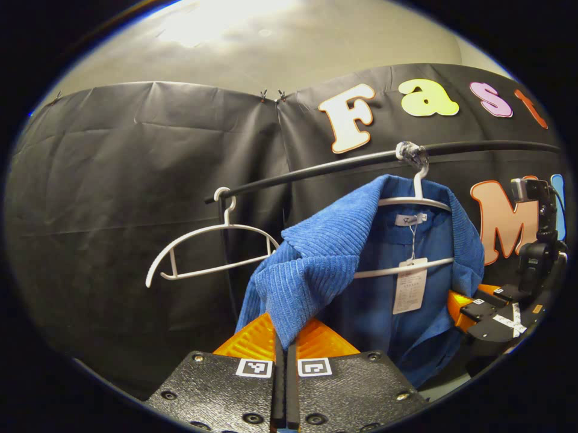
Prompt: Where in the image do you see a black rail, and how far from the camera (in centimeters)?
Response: 323,168, 27.2 cm

